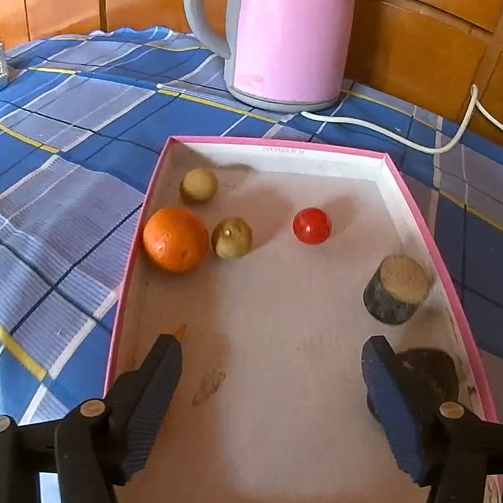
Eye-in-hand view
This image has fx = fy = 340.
If the orange seen at (174, 240) is towed to the right on screen, is it being pulled toward the cut brown chunk? Answer: Yes.
Suppose a person claims the orange seen at (174, 240) is closer to the lens than the pink kettle. Is that person wrong or right? Answer: Right.
If you swept your eyes down from the top edge of the picture, which of the pink kettle or the cut brown chunk would you come to first? Answer: The pink kettle.
Taking error as where the robot ended minus where it should be, in image x increasing rightward: if it should be at the orange seen at (174, 240) but ended at the pink kettle, is the error negative or positive? Answer: Positive.
If the image were cropped to keep only x < width / 2, would the part of the pink-rimmed box seen at (418, 218) be cut out? Answer: Yes.
Towing the orange seen at (174, 240) and the pink kettle away from the lens together, is the pink kettle the trailing one? Answer: No.
